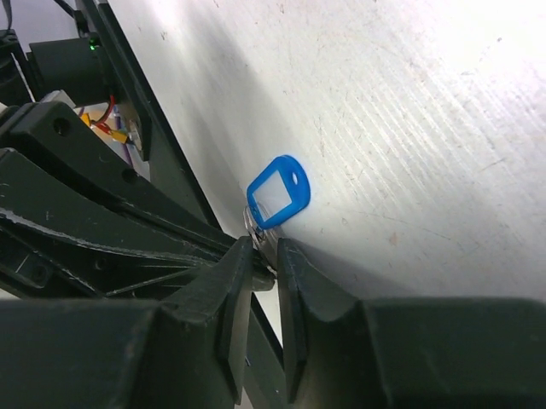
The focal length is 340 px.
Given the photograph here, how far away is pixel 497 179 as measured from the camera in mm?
66

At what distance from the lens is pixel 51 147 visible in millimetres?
127

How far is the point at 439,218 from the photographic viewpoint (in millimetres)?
81

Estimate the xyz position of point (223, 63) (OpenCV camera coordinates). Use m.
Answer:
(-0.021, -0.061, 0.147)

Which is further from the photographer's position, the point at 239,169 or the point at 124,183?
the point at 239,169

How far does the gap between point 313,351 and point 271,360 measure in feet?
0.64

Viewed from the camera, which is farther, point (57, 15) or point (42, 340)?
point (57, 15)

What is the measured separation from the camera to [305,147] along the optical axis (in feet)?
0.38

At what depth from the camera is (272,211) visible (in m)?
0.15

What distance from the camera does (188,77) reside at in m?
0.19

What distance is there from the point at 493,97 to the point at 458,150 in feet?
0.04

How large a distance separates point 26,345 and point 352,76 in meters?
0.09

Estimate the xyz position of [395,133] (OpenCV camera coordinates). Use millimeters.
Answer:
(31, -17, 83)

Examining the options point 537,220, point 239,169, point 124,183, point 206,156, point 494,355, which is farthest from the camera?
point 206,156

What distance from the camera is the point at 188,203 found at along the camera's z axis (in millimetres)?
276

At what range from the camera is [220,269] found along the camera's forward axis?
104 millimetres

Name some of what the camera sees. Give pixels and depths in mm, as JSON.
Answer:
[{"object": "key", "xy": [270, 244], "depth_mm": 158}]

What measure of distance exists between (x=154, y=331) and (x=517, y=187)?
68mm
